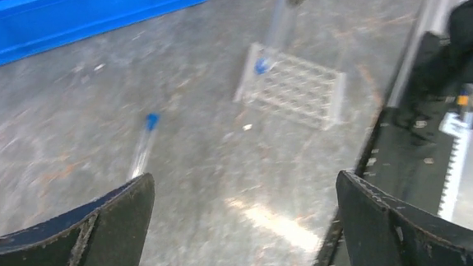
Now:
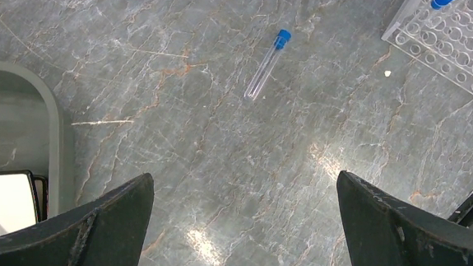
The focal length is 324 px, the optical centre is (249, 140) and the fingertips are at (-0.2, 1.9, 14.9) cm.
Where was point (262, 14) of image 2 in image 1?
[128, 104]
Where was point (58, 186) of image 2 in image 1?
out of view
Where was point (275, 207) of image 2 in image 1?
out of view
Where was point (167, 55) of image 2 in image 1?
[45, 161]
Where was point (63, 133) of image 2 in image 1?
out of view
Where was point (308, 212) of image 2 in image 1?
[214, 264]
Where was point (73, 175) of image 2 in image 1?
out of view
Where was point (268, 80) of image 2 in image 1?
[149, 158]
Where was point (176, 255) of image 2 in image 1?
out of view
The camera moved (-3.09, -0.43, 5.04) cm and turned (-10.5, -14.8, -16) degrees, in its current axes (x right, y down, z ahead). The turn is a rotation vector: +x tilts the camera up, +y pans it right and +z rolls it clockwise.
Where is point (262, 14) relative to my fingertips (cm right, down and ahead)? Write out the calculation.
In image 1: (128, 104)
Lens distortion: small
Corrected for the turn = (128, 104) rotated by (10.5, 14.8, 16) degrees = (235, 26)
Shift in x = 235 - 262 = -27 px
Pixels from centre = 235 - 249 = -14 px
Depth = (focal length * move right - pixels from centre * move ahead) / shift = (324 * (-3.09) - (-14) * 5.04) / (-27) = (-1001.16 - (-70.56)) / (-27) = -930.6 / (-27) = 34.5 cm
Right of the camera = (x - centre x) * depth / focal length = (262 - 249) * 34.5 / 324 = 1.4 cm
Down from the camera = (y - centre y) * depth / focal length = (14 - 140) * 34.5 / 324 = -13.4 cm
Offset = (right, down, depth) - fingertips = (1.4, -13.4, 34.5) - (-0.2, 1.9, 14.9) = (1.6, -15.3, 19.6) cm
Between the fingers? no
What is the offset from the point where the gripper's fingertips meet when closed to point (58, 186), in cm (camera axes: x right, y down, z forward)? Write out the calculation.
In image 1: out of view, so can't triangulate
Depth ~ 26.2 cm
Right of the camera ~ -15.6 cm
Down from the camera ~ 3.8 cm
Offset = (right, down, depth) - fingertips = (-15.6, 3.8, 26.2) - (-0.2, 1.9, 14.9) = (-15.4, 1.9, 11.3) cm
Between the fingers? no
